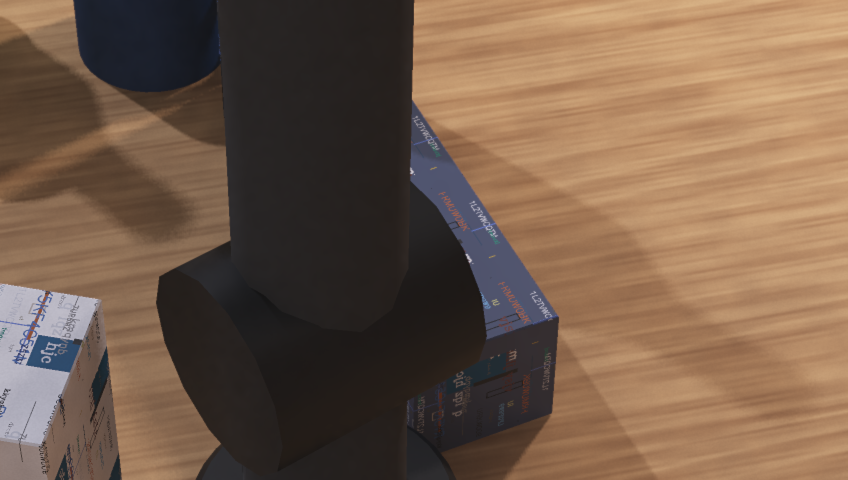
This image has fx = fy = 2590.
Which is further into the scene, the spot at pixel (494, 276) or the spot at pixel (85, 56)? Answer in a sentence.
Depth comparison of the spot at pixel (494, 276) and the spot at pixel (85, 56): the farther is the spot at pixel (85, 56).
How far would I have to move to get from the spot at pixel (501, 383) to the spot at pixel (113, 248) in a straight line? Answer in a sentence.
The direct distance between the spot at pixel (501, 383) and the spot at pixel (113, 248) works out to 22.6 centimeters.
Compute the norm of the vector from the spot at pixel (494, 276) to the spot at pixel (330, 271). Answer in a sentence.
The Euclidean distance from the spot at pixel (494, 276) to the spot at pixel (330, 271) measures 21.8 centimeters.
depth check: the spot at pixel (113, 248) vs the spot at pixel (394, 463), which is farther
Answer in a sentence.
Checking the spot at pixel (113, 248) against the spot at pixel (394, 463), the farther from the camera turns out to be the spot at pixel (113, 248).
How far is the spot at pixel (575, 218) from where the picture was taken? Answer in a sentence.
The spot at pixel (575, 218) has a depth from the camera of 130.5 centimeters.
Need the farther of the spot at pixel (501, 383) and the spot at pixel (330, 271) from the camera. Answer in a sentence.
Measured from the camera, the farther of the spot at pixel (501, 383) and the spot at pixel (330, 271) is the spot at pixel (501, 383).
